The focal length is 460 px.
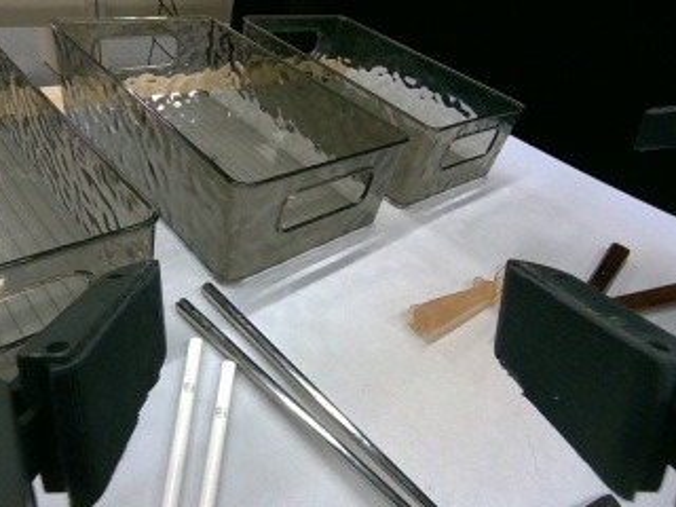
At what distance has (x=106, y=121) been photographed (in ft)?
1.068

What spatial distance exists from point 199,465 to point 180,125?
0.320m

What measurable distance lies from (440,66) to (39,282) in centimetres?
45.3

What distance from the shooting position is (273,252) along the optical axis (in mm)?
293

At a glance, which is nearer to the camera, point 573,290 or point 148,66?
point 573,290

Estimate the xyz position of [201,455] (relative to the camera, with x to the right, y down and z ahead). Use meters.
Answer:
(-0.062, 0.091, 0.202)

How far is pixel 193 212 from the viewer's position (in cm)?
27.4

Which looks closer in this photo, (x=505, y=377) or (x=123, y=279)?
(x=123, y=279)

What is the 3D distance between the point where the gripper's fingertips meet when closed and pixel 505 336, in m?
0.040

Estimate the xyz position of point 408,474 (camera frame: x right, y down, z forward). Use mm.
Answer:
(34, 106, 223)

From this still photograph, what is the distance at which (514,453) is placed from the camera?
24.8cm

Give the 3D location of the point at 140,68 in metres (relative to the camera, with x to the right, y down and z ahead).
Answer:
(-0.189, -0.177, 0.421)

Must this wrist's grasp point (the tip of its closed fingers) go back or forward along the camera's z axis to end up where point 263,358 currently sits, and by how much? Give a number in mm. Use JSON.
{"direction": "forward", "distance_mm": 138}

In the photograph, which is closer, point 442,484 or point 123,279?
point 123,279

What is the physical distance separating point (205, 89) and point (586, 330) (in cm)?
47.8

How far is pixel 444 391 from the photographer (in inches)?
10.50

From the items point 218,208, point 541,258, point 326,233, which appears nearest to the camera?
point 218,208

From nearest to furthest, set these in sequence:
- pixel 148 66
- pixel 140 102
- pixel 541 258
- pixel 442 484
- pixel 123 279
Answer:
pixel 123 279
pixel 442 484
pixel 140 102
pixel 541 258
pixel 148 66

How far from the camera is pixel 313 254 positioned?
326 millimetres

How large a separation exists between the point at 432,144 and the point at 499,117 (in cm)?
9.8

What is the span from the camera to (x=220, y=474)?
0.198 metres

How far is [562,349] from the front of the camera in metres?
0.081

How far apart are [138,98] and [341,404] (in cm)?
22.0

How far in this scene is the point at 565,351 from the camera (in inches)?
3.16

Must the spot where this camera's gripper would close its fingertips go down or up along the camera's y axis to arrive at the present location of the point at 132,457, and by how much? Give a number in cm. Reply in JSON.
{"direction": "down", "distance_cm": 8.1}

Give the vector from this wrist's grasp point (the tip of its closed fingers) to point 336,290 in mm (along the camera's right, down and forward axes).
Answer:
(0, 17, 192)

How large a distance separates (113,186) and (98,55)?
0.236m
